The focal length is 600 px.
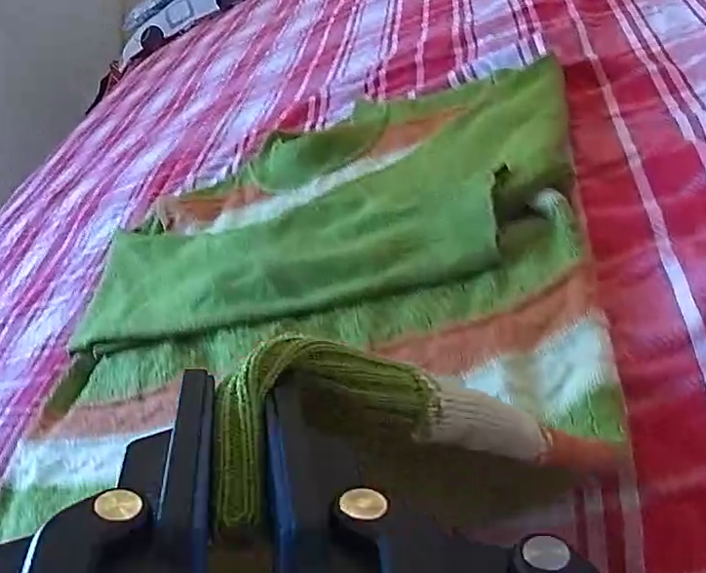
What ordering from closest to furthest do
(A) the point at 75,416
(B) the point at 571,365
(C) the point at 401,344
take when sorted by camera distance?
(B) the point at 571,365
(C) the point at 401,344
(A) the point at 75,416

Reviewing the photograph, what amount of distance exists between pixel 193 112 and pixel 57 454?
0.64 m

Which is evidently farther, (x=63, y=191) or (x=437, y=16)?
(x=63, y=191)

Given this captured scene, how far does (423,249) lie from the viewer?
0.33 m

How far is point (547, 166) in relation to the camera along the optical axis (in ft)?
1.02

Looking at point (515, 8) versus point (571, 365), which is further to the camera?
point (515, 8)

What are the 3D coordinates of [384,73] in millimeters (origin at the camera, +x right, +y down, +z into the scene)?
(37, -212, 577)

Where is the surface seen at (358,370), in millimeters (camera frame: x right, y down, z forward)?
(1, 16, 116)

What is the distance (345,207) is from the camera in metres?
0.40

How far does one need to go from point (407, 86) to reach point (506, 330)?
13.24 inches

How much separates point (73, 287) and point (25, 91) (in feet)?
6.50

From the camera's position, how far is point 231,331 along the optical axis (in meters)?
0.36

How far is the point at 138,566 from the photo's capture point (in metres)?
0.07

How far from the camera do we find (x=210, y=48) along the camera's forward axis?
1.18 m

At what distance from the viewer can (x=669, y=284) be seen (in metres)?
0.24

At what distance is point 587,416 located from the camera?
21.3 cm

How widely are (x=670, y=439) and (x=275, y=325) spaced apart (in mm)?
225

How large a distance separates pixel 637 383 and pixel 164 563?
0.20m

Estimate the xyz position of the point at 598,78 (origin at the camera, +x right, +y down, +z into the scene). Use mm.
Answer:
(189, -147, 401)

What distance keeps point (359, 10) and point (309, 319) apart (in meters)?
0.64

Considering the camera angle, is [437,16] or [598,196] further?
[437,16]

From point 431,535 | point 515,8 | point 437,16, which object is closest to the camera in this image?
point 431,535

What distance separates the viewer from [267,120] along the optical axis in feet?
2.20
